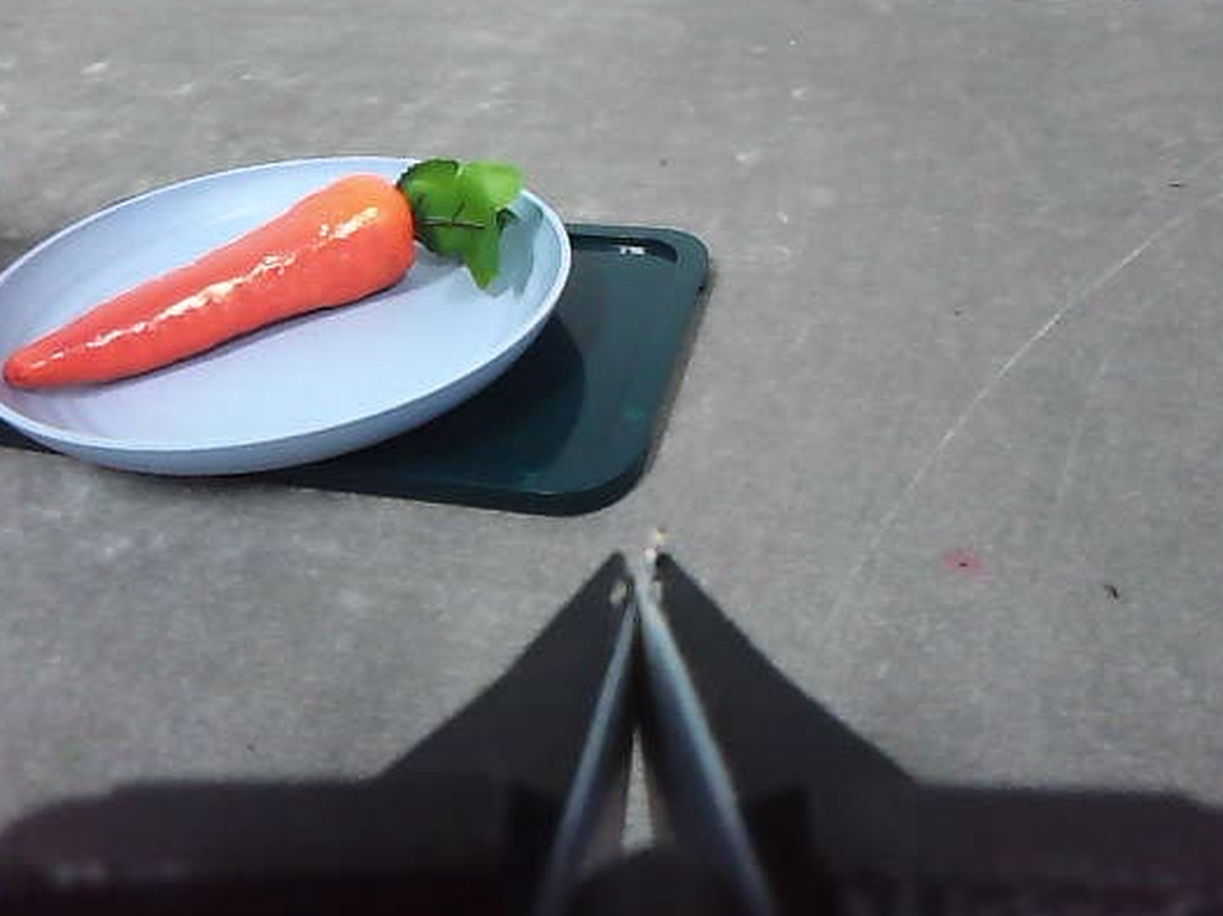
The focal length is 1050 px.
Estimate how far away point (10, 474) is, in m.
0.333
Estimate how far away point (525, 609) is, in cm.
27.9
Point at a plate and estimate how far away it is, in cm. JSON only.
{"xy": [331, 381], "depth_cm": 35.3}
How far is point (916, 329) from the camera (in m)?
0.377
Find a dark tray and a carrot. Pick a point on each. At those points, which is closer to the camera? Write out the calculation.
Dark tray: pixel (555, 439), depth ≈ 32.6 cm
Carrot: pixel (336, 250), depth ≈ 36.9 cm
Depths: 32.6 < 36.9
Closer to the camera: dark tray
